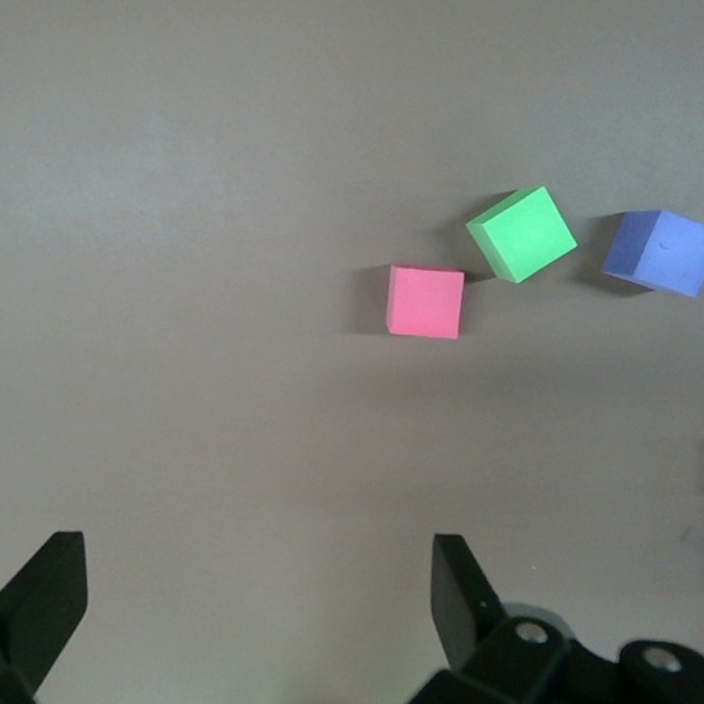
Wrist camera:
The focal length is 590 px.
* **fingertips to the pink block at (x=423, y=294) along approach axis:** 36.7 cm
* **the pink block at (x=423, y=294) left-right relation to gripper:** right
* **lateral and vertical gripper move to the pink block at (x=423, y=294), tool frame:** right by 12.3 cm, then up by 7.6 cm
